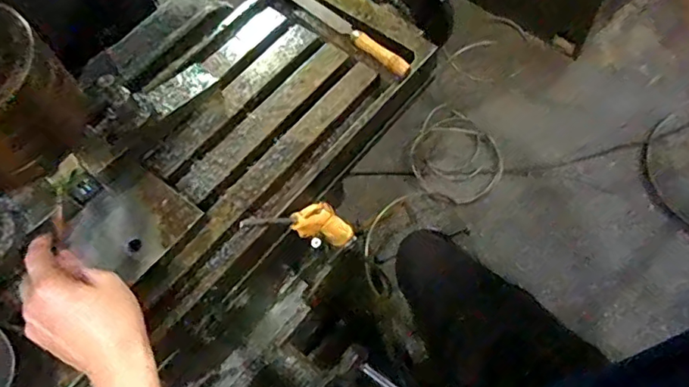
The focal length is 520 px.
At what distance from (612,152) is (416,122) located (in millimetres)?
597

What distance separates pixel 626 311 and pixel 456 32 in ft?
3.329

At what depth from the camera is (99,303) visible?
0.395m

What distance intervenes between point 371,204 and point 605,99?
88.5 centimetres

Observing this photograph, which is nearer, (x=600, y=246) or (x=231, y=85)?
(x=231, y=85)

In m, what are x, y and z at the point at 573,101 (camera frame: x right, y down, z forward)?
(0.781, -0.312, 1.721)

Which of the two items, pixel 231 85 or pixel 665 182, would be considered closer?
pixel 231 85

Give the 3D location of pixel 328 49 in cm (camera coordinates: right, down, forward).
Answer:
(-1.7, -17.0, 62.6)

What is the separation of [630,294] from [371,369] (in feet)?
3.337

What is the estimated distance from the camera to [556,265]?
1405 millimetres

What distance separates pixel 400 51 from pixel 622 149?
1128 mm

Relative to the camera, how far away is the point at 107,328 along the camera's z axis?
392 mm

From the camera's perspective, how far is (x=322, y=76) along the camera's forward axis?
0.621 m

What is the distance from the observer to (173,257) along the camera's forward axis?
0.521 meters

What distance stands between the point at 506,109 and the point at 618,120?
0.375 metres

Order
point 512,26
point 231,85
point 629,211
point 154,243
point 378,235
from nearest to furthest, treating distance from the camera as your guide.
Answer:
1. point 154,243
2. point 231,85
3. point 378,235
4. point 629,211
5. point 512,26

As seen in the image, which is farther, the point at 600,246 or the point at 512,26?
the point at 512,26

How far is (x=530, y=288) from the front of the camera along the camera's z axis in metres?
1.397

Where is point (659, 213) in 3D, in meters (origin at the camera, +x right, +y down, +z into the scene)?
(0.906, 0.058, 1.422)

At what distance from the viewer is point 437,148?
1553 mm

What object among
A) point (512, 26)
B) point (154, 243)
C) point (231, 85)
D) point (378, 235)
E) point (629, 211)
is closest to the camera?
point (154, 243)

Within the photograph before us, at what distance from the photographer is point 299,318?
66.3 centimetres

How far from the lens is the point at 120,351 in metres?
0.387
